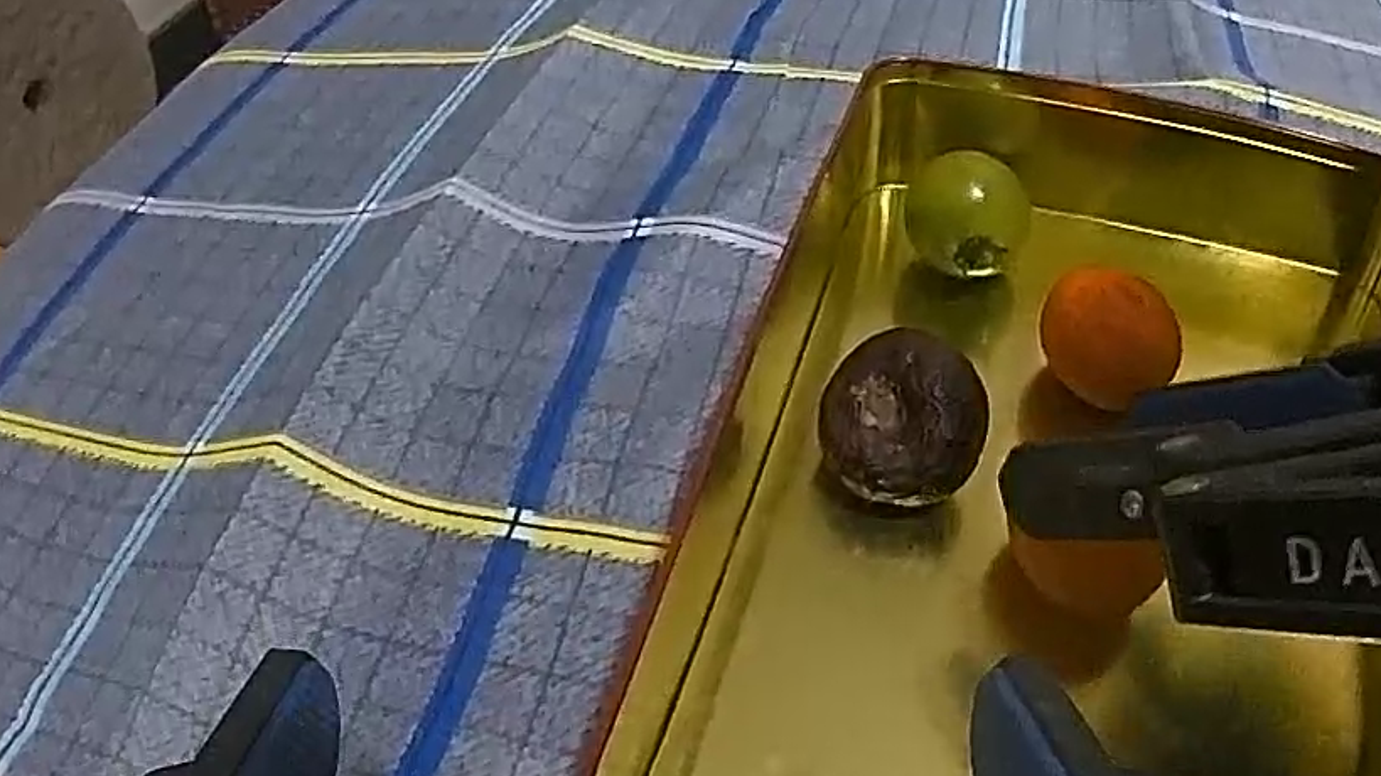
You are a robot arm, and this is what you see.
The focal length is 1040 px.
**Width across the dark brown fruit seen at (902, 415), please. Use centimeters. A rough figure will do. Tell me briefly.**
Maybe 4cm.

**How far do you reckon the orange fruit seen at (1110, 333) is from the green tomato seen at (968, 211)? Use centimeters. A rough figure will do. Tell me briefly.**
Roughly 5cm.

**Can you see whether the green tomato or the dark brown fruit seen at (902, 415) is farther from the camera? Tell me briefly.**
The green tomato is the more distant one.

